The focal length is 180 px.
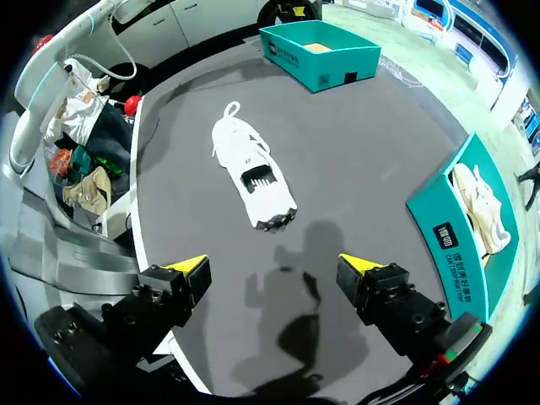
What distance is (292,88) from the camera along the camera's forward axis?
19.48 inches

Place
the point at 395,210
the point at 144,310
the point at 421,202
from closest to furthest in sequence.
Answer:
the point at 144,310 → the point at 421,202 → the point at 395,210

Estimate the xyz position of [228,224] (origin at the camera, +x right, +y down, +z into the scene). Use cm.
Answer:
(-9.5, 6.3, 35.9)

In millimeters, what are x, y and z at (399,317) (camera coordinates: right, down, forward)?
(46, 45, 41)

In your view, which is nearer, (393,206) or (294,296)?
(294,296)

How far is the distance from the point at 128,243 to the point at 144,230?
431 millimetres

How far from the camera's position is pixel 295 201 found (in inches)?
14.14

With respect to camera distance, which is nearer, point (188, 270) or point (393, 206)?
point (188, 270)

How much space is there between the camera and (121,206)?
2.274 feet

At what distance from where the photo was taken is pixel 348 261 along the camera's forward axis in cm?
9.8

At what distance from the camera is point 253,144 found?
0.32 m

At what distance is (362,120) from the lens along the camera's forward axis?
1.366 feet

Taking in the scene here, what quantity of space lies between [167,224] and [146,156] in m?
0.28

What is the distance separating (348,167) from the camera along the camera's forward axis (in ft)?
1.22

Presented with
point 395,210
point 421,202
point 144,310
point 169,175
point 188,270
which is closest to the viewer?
point 144,310

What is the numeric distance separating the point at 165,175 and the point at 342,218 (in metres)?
0.46

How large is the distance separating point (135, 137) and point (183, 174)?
40.2 centimetres

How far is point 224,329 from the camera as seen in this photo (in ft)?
0.91

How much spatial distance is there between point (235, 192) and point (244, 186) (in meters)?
0.10

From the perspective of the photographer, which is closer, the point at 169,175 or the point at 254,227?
the point at 254,227

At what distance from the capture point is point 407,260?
10.92 inches

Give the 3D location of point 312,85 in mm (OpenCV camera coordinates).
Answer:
(115, -323, 455)

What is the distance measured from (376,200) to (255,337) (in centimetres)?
37.4
